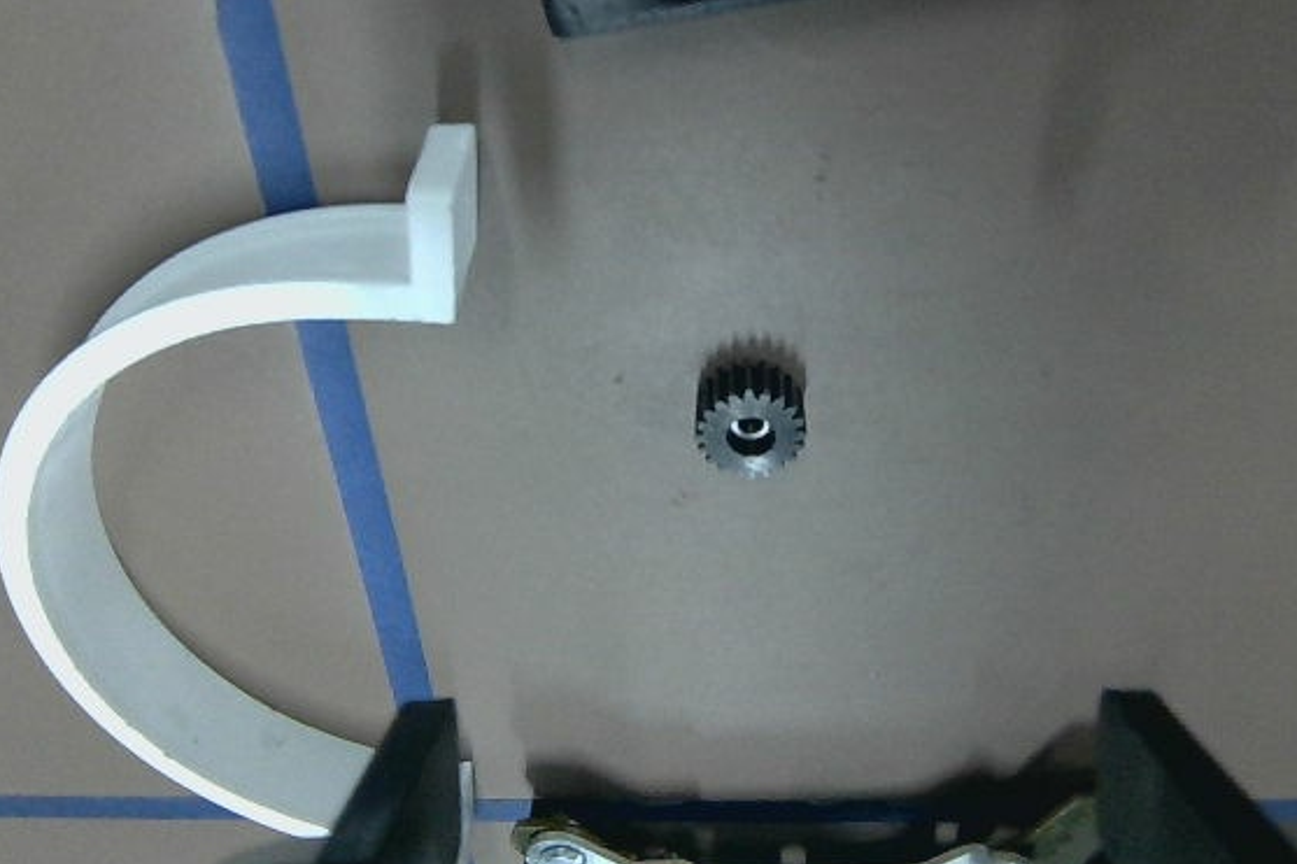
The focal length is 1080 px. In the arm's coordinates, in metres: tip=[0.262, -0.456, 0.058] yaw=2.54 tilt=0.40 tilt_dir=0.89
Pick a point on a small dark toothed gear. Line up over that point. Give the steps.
Small dark toothed gear: at (753, 413)
Spot straight below the gripper: (761, 482)
Error right in the image ≈ -0.002 m
Error up in the image ≈ 0.016 m
Image right, in the arm's axes = (cos(yaw), sin(yaw)) = (cos(2.54), sin(2.54)) = (-0.824, 0.566)
Image up, in the arm's axes = (-sin(yaw), cos(yaw)) = (-0.566, -0.824)
Move = error right × image right + error up × image up = -0.002 × (-0.824, 0.566) + 0.016 × (-0.566, -0.824) = (-0.007, -0.014) m
Goal = tip + move = (0.262, -0.456) + (-0.007, -0.014) = (0.255, -0.470) m
Length of the move = √((-0.007)² + (-0.014)²) = 0.016 m
Lined up before the move (within 0.02 m)? 0.016 < 0.02, so yes
